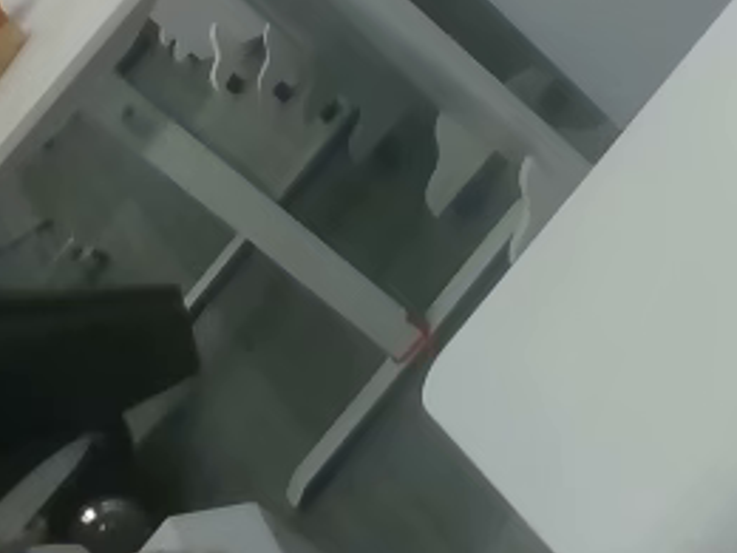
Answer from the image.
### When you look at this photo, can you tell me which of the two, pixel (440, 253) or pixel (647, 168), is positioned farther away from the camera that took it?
pixel (440, 253)

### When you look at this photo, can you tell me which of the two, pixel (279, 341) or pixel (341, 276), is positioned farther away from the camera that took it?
pixel (279, 341)

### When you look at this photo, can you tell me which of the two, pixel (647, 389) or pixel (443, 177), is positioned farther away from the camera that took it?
pixel (443, 177)

